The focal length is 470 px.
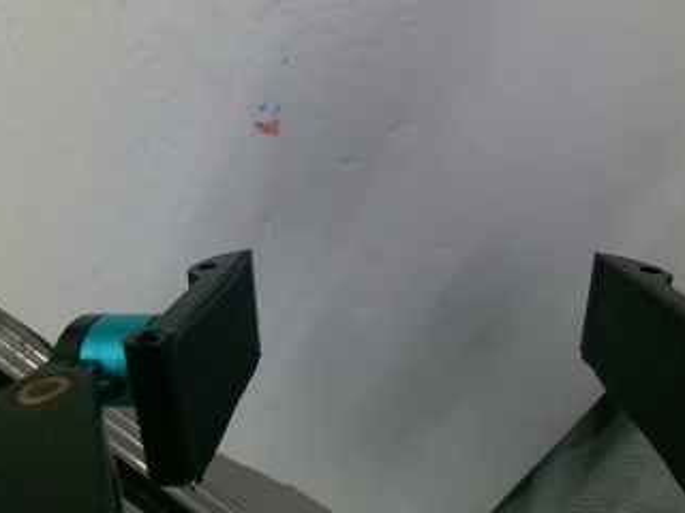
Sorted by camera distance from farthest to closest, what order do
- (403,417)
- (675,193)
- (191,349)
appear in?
(403,417), (675,193), (191,349)

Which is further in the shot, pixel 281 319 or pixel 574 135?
pixel 281 319

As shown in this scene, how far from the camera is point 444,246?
0.158 m

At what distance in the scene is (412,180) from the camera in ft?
0.509

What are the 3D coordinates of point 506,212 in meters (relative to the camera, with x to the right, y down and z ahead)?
(0.054, -0.015, 0.150)

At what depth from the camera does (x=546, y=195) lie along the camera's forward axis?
0.146 metres

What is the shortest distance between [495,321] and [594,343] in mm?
85

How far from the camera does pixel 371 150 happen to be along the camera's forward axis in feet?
0.514

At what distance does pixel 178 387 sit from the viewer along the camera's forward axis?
6.3cm

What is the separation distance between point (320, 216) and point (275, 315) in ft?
0.141

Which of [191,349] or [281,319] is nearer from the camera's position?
[191,349]

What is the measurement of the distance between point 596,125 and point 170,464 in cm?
14.3

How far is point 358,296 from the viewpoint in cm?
17.0

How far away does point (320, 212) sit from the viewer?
6.54 inches

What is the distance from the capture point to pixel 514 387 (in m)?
0.164

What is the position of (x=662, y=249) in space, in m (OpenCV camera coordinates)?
(0.102, -0.002, 0.141)

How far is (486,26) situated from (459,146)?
0.037 meters

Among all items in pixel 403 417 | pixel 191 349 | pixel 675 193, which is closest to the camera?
pixel 191 349

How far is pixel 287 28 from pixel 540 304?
12.6cm

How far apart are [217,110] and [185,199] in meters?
0.036

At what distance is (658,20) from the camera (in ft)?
0.418

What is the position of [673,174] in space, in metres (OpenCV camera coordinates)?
(0.102, -0.025, 0.135)
